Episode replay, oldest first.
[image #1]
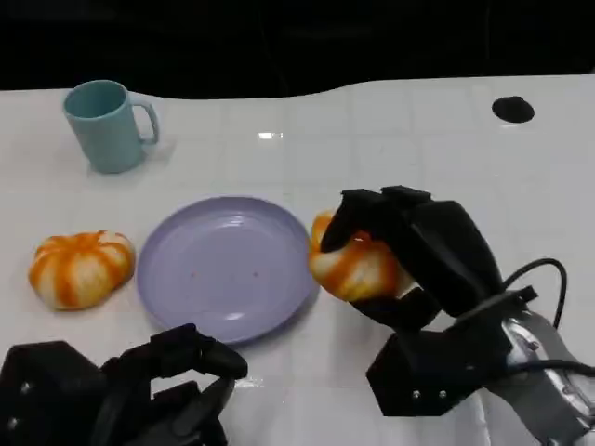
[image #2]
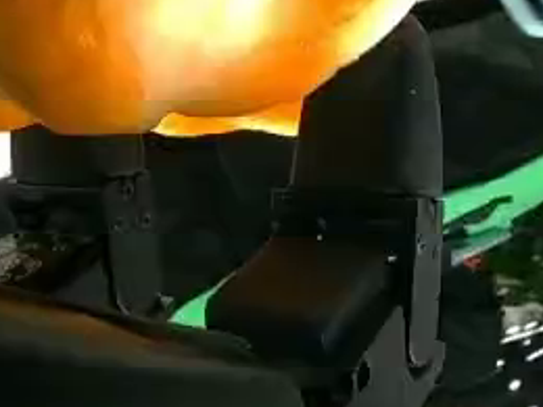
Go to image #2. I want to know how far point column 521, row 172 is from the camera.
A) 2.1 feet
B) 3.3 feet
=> B
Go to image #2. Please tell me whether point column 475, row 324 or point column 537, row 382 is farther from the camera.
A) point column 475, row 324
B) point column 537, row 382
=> B
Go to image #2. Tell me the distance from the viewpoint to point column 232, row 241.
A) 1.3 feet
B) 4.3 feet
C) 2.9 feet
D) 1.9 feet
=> C
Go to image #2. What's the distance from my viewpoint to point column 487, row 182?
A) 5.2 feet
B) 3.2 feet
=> B
